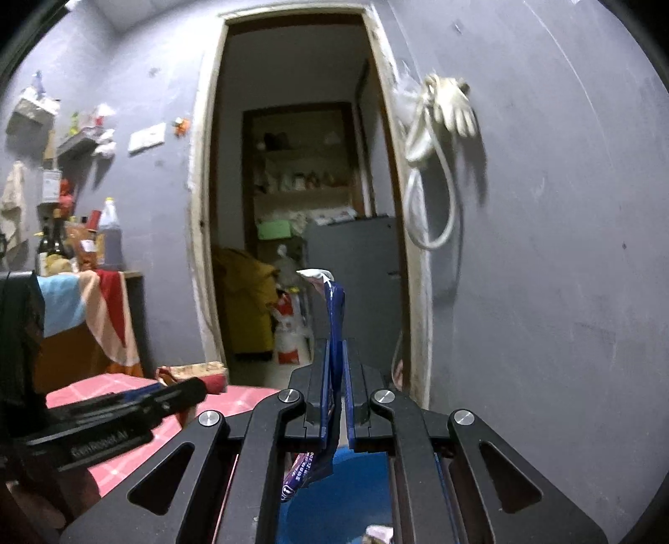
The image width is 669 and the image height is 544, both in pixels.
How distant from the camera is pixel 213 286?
810 mm

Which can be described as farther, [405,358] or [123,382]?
[405,358]

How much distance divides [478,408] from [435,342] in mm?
280

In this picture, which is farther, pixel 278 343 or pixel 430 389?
pixel 278 343

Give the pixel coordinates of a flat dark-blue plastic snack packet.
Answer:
(333, 335)

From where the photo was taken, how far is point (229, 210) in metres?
1.88

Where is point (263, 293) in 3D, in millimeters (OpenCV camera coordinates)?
(-461, 96, 1695)

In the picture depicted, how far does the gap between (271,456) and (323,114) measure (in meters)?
2.41

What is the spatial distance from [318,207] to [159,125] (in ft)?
4.79

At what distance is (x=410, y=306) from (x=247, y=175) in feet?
5.55

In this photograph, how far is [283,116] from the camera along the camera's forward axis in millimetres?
1928

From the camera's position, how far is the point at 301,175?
1.99m

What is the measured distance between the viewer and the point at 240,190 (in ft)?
6.20

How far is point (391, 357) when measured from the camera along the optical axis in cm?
120.9

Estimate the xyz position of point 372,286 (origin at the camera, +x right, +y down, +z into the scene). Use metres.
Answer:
(0.185, 0.034, 1.176)

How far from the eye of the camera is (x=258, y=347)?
1.72 meters

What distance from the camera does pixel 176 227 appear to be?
722mm

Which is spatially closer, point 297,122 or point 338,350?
point 338,350
